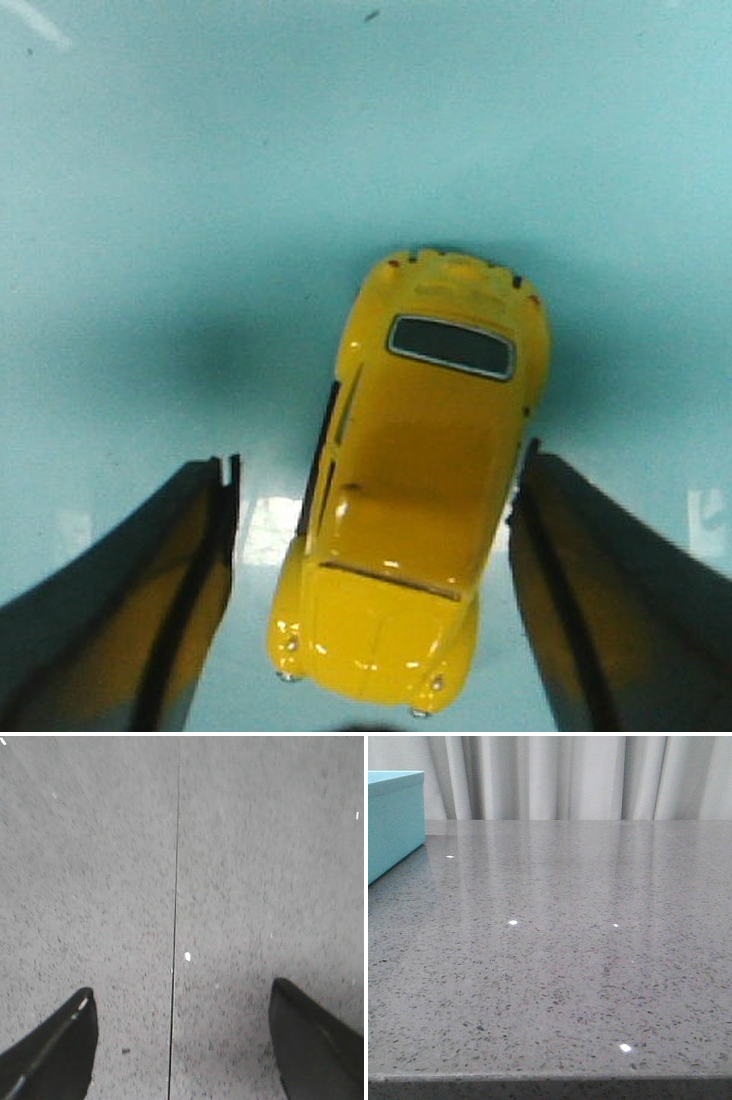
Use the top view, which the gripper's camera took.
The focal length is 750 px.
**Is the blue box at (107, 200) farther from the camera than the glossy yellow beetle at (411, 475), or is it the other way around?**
the blue box

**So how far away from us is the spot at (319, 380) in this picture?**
7.3 in

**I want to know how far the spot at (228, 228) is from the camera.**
7.3 in

